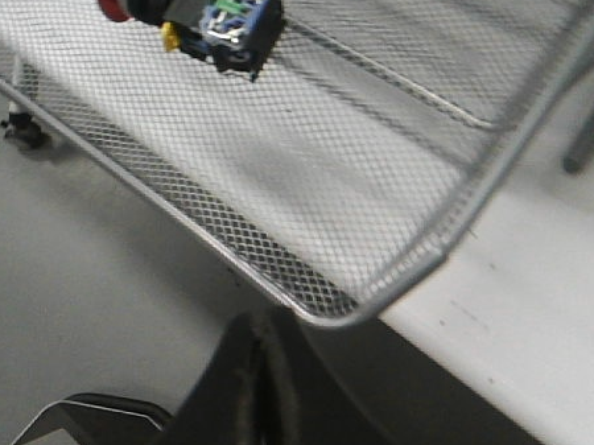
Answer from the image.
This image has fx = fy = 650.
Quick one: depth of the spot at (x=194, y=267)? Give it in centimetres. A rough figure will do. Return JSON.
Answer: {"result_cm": 110}
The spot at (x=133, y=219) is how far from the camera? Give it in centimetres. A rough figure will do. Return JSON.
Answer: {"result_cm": 116}
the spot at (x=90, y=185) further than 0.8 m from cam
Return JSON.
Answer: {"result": true}
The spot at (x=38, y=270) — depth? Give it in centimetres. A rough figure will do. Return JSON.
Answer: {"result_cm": 116}
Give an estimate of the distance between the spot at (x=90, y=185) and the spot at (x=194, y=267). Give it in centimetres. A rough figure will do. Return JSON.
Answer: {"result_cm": 28}
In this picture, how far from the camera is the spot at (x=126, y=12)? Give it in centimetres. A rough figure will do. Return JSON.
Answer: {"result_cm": 29}
